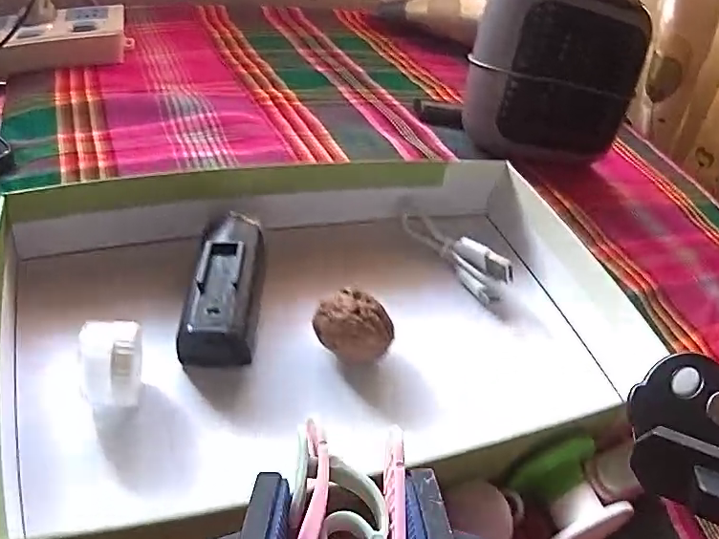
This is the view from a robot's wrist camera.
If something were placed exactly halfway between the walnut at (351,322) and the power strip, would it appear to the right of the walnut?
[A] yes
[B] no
[B]

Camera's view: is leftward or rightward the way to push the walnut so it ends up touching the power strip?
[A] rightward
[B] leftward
[B]

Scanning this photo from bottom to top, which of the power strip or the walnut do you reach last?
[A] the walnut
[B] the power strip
[B]

